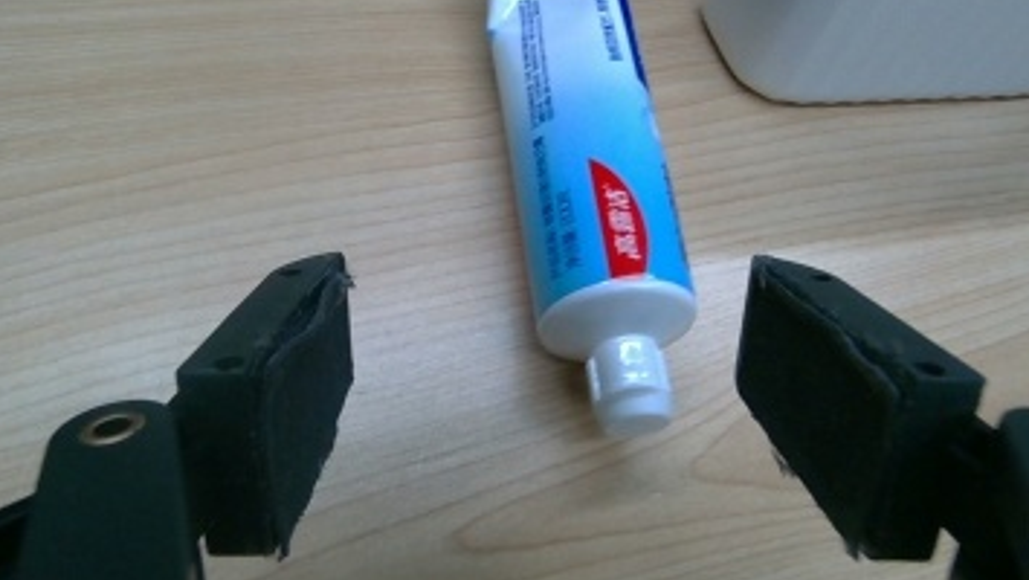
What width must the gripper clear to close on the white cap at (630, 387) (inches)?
Maybe 0.7in.
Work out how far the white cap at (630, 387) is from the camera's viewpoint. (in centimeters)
Around 13.5cm.
